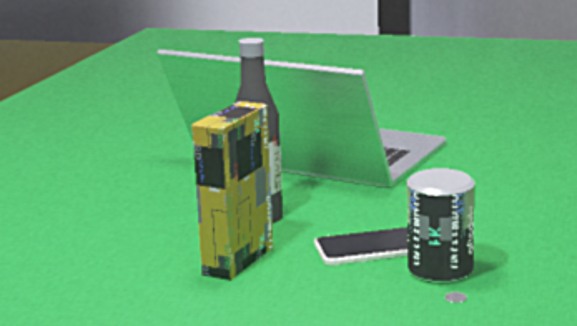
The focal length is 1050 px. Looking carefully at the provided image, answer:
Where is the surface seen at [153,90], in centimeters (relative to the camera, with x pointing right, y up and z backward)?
(-24.9, 13.5, -197.1)

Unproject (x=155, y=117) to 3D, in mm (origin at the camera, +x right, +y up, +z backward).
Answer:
(-225, 78, -1805)

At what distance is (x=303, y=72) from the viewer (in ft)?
4.430

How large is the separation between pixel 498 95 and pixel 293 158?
53.3 cm

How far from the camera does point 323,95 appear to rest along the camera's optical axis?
53.71 inches

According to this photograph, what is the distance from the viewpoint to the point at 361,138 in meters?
1.390

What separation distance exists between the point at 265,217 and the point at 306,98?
0.214m

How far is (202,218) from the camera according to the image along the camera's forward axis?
1175mm

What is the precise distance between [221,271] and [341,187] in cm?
31.4

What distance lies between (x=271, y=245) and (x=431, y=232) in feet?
0.714

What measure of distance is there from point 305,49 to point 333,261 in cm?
110.7

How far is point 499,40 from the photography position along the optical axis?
89.31 inches

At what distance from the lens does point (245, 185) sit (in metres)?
1.185

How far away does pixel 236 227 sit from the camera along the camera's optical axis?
1180mm

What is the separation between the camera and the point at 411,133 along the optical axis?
162.4 cm

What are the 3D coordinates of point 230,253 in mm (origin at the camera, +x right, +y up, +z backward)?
(-64, -99, -1174)

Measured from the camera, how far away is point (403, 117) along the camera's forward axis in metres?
1.750
